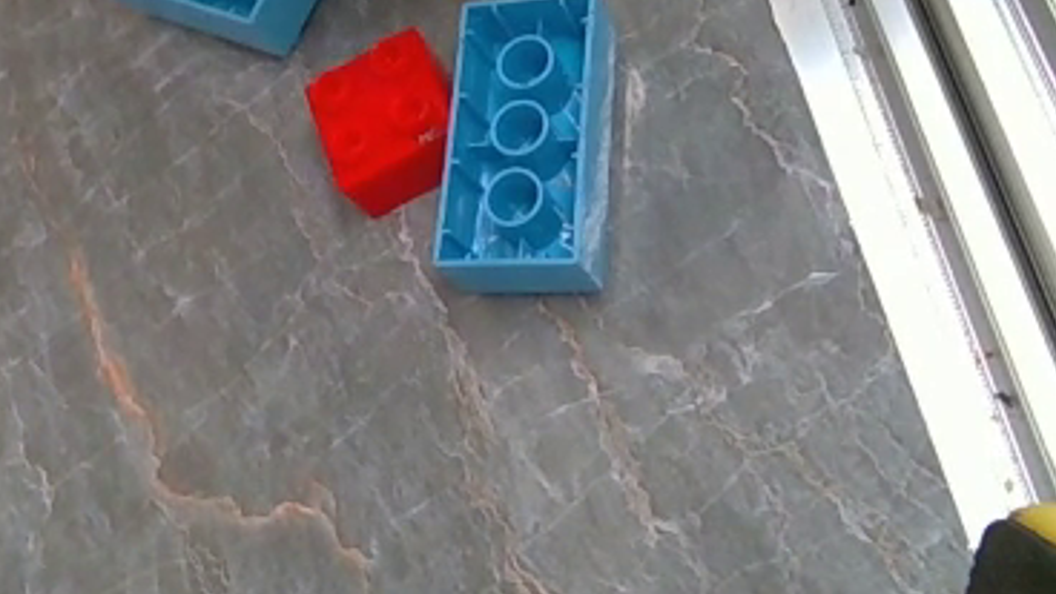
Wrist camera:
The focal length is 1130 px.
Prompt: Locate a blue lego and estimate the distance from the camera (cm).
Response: 526,136, 25 centimeters

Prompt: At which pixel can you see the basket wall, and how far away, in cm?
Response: I can't find the basket wall in this picture.

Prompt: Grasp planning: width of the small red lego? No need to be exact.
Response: approx. 3 centimeters

